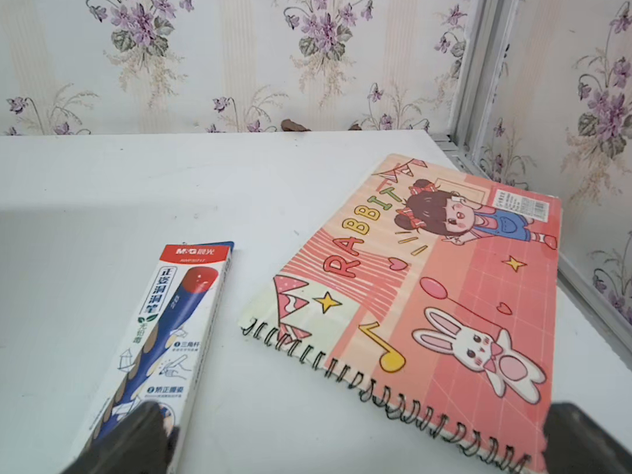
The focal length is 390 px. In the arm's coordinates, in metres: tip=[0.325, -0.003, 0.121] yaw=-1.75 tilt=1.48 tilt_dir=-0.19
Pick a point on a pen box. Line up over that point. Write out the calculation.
Pen box: at (175, 330)
Where the gripper would land: below the image
Gap right in the image ≈ -0.099 m
Gap up in the image ≈ 0.107 m
Image right, in the arm's axes = (cos(yaw), sin(yaw)) = (cos(-1.75), sin(-1.75)) = (-0.178, -0.984)
Image up, in the arm's axes = (-sin(yaw), cos(yaw)) = (0.984, -0.178)
Move = gap right × image right + gap up × image up = -0.099 × (-0.178, -0.984) + 0.107 × (0.984, -0.178) = (0.123, 0.078) m
New position = tip + move = (0.325, -0.003) + (0.123, 0.078) = (0.448, 0.075) m
Distance to move = √(0.123² + 0.078²) = 0.146 m
Lined up before the move (within 0.02 m)? 0.146 ≥ 0.02, so no
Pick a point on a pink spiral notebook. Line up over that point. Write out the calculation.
Pink spiral notebook: at (422, 298)
Where the gripper would land: below the image
Gap right in the image ≈ 0.060 m
Gap up in the image ≈ 0.152 m
Image right, in the arm's axes = (cos(yaw), sin(yaw)) = (cos(-1.75), sin(-1.75)) = (-0.178, -0.984)
Image up, in the arm's axes = (-sin(yaw), cos(yaw)) = (0.984, -0.178)
Move = gap right × image right + gap up × image up = 0.060 × (-0.178, -0.984) + 0.152 × (0.984, -0.178) = (0.139, -0.086) m
New position = tip + move = (0.325, -0.003) + (0.139, -0.086) = (0.464, -0.089) m
Distance to move = √(0.139² + (-0.086)²) = 0.163 m
Lined up before the move (within 0.02 m)? 0.163 ≥ 0.02, so no
